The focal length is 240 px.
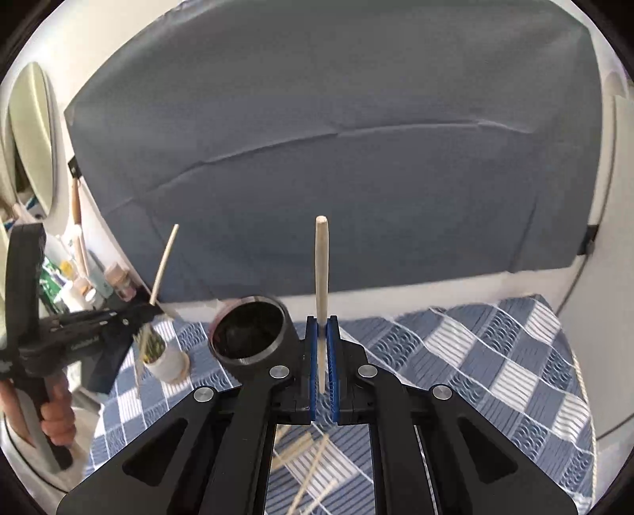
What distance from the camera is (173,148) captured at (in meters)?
0.318

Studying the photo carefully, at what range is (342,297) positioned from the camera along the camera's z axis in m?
0.493

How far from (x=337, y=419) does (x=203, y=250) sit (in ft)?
1.494

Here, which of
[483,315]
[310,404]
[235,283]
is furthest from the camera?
[235,283]

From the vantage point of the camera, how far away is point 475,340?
338 mm

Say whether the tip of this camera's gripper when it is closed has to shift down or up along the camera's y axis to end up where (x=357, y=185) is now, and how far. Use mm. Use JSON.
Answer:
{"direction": "up", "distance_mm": 150}

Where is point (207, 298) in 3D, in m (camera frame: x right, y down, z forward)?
(-0.267, 0.086, 0.556)

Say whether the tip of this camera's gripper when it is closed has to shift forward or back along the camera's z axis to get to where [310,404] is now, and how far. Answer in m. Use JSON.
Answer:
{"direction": "back", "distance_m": 0.061}

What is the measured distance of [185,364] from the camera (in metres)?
0.409

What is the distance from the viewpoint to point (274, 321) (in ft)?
1.017

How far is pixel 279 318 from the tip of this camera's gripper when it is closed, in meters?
0.179

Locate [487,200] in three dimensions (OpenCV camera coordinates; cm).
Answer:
(28.6, -10.5, 32.3)

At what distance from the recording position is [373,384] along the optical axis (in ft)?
0.230

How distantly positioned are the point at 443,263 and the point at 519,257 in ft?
0.634

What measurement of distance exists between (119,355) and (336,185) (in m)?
0.641

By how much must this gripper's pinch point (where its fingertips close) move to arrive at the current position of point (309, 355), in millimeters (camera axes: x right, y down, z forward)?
(-4, -1, -38)

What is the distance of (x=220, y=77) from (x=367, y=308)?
0.467 m

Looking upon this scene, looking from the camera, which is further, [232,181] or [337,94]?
[232,181]

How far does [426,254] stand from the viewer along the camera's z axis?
410 mm

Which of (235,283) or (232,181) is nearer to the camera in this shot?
(232,181)

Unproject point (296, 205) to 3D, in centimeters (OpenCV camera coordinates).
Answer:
(-2.9, -9.1, 37.2)

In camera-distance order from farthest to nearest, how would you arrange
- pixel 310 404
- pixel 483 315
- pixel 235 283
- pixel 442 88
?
pixel 235 283 > pixel 483 315 > pixel 442 88 > pixel 310 404

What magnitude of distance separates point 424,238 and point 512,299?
0.229 meters

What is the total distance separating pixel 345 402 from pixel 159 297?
0.696 metres

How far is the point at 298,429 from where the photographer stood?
300mm

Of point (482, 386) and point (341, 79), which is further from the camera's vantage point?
point (482, 386)

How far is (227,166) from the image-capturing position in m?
0.336
